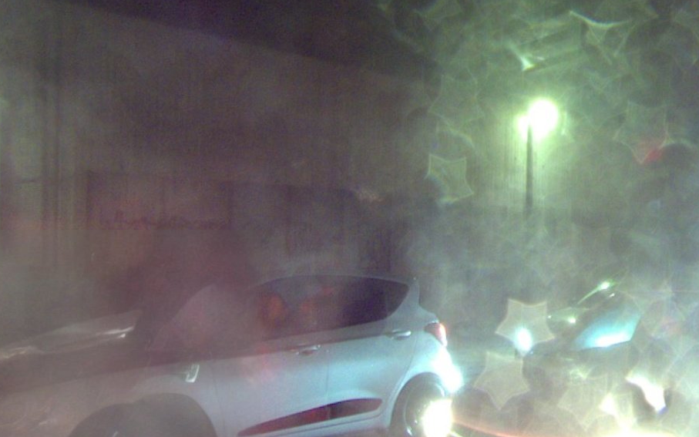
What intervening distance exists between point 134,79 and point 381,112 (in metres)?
4.45

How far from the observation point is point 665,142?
64.8 ft

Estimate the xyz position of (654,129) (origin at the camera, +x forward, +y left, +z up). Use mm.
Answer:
(21421, -8819, 2496)

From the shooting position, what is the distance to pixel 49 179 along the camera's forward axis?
35.5 ft

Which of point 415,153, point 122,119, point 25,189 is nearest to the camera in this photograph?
point 25,189

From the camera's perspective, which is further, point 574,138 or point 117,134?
point 574,138

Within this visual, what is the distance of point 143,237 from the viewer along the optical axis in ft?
37.5

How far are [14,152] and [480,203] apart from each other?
8593 millimetres

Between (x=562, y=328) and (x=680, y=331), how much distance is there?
1008mm

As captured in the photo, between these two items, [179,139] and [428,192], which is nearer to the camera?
[179,139]

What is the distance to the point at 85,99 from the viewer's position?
36.3 ft

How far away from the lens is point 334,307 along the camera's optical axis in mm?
5910

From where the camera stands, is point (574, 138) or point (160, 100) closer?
point (160, 100)

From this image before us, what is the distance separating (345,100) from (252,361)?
873 centimetres

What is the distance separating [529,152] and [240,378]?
485 inches

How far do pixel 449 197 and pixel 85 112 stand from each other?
6892 millimetres

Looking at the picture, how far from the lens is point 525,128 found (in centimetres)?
1636

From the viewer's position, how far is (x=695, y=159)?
67.2 ft

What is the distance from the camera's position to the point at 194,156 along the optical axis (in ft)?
39.3

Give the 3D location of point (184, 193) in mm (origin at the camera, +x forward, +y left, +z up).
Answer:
(11858, 2429, 346)

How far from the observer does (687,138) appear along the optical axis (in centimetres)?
2301

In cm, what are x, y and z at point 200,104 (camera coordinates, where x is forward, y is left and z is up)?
(1205, 221, 165)

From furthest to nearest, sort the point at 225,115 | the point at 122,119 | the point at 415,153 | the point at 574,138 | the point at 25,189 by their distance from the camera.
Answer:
1. the point at 574,138
2. the point at 415,153
3. the point at 225,115
4. the point at 122,119
5. the point at 25,189
